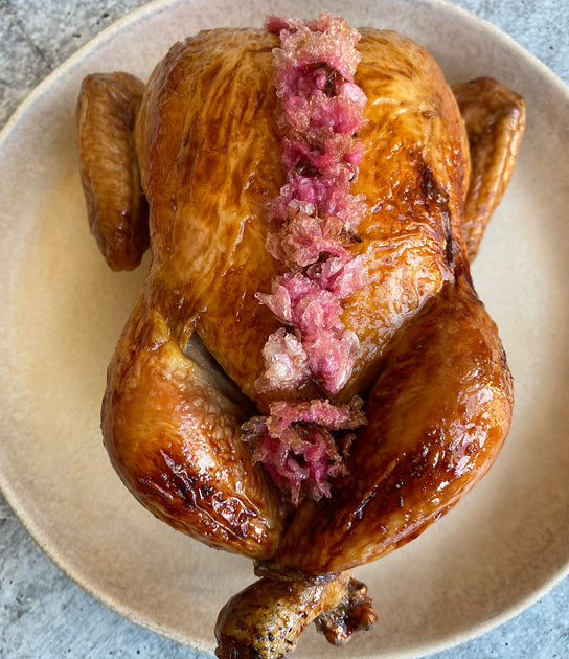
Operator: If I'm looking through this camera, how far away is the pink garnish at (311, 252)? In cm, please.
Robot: 34.7 centimetres.
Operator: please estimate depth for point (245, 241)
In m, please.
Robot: 0.361 metres.
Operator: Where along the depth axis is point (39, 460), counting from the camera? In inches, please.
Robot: 17.6 inches.
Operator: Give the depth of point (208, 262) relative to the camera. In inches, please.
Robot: 14.4 inches.
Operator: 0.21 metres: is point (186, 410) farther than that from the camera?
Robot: Yes.
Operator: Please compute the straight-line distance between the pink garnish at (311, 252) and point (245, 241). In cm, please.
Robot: 2.8 centimetres.
